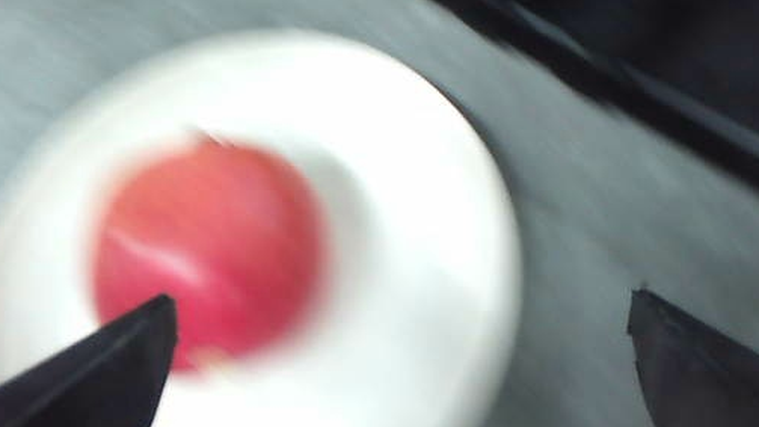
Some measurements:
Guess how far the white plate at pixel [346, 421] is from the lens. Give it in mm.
228 millimeters

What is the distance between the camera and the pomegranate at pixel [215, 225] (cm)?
19.1 centimeters

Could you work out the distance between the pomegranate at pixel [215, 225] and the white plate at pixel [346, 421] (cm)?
8.6 centimeters

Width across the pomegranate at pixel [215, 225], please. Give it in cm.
6.9 centimeters

